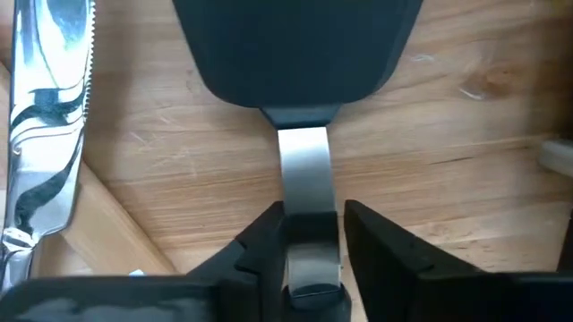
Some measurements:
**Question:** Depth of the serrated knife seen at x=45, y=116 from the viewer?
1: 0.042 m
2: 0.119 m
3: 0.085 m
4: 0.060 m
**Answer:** 3

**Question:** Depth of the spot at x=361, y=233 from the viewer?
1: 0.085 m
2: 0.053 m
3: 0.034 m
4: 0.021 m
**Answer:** 1

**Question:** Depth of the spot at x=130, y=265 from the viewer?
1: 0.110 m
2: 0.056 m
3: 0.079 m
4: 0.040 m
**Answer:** 1

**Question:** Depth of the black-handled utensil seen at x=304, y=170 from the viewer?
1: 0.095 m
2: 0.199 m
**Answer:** 1

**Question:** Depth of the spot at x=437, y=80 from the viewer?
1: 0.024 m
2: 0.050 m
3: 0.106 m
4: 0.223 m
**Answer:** 3

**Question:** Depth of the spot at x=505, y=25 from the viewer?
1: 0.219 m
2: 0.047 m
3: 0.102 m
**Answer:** 3

